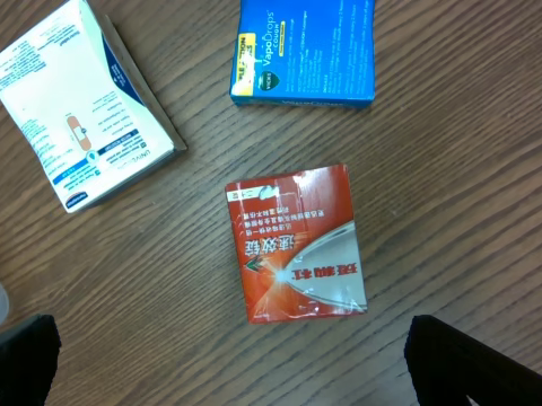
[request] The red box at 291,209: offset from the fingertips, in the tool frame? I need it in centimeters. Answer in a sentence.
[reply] Using the gripper's own axes, the move from the fingertips to the red box at 291,209 is 3.7 centimeters to the right, 2.1 centimeters down and 12.1 centimeters forward.
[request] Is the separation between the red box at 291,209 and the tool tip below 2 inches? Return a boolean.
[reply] false
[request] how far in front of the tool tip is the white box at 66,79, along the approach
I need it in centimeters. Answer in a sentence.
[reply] The fingertips would come level with the white box at 66,79 after a forward move of 15.9 centimeters.
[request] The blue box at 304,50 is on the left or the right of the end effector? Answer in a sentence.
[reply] The blue box at 304,50 lies to the gripper's right.
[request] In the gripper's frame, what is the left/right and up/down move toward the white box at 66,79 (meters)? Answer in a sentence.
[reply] The alignment correction needed for the white box at 66,79 in the end effector's frame is 0.098 meters to the left and 0.047 meters up.
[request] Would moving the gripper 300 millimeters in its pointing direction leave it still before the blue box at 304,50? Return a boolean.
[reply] false
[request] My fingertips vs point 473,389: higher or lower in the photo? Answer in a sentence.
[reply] In the photo, the fingertips appear higher than point 473,389.
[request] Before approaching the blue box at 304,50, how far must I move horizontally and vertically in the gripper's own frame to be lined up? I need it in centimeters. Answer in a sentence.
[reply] To line the gripper up with the blue box at 304,50 in its own frame, it should move 4.2 centimeters to the right and 6.3 centimeters up.
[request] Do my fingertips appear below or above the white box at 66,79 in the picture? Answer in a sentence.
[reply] In the picture, the fingertips are below the white box at 66,79.
